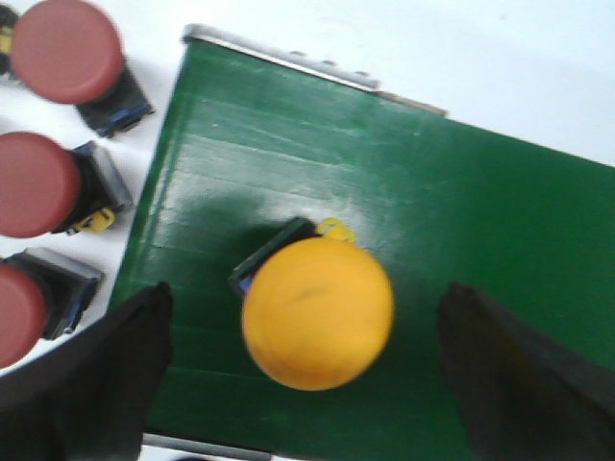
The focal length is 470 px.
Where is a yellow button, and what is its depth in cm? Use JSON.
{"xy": [319, 303], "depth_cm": 12.0}
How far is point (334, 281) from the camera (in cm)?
12.1
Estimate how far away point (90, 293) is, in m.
0.228
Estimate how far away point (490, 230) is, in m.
0.203
